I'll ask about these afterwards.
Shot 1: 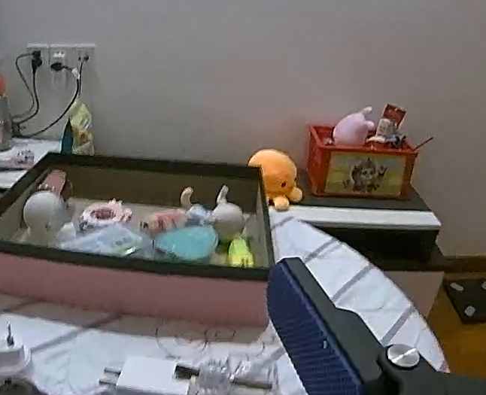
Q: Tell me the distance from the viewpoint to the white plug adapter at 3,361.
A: 0.25 m.
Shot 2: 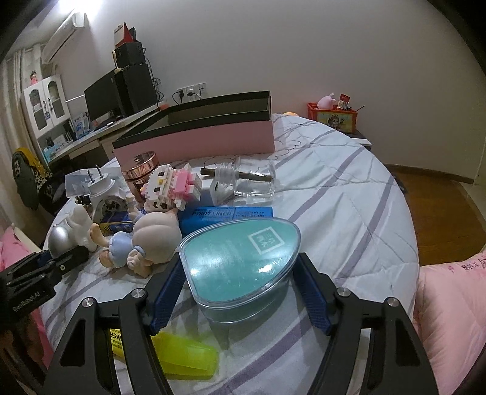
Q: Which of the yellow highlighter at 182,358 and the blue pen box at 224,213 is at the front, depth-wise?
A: The yellow highlighter.
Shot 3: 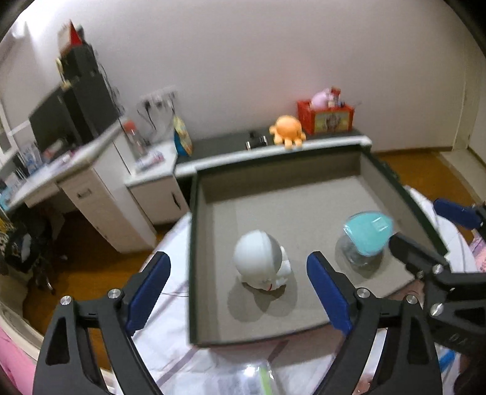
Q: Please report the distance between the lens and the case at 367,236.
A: 0.17 m.
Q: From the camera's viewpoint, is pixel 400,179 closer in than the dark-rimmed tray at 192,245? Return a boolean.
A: False
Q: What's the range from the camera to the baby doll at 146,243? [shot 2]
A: 0.12 m.
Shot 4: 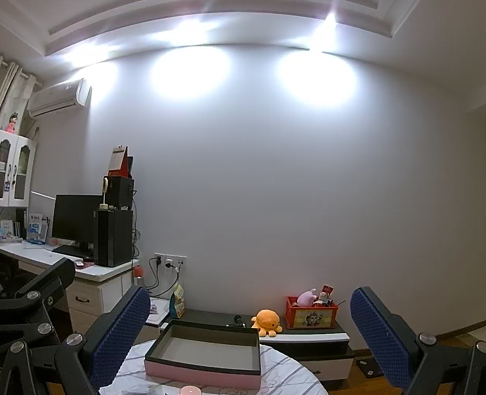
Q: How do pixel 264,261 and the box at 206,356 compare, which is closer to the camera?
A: The box at 206,356.
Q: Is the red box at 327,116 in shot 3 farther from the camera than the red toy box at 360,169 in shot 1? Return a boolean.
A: False
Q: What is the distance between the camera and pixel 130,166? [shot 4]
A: 1.55 m.
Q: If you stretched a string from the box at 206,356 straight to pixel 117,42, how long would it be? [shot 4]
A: 2.36 m.
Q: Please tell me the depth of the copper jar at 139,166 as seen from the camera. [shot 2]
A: 0.17 m.
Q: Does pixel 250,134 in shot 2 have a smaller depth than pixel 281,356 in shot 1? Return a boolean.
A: True
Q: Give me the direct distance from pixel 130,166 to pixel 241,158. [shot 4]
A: 0.79 m.
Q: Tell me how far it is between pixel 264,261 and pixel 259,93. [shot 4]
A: 1.24 m.
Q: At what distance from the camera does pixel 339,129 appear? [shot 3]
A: 1.04 m.
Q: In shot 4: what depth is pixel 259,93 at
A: 1.72 m.
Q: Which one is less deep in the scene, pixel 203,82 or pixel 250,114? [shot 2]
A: Pixel 250,114.
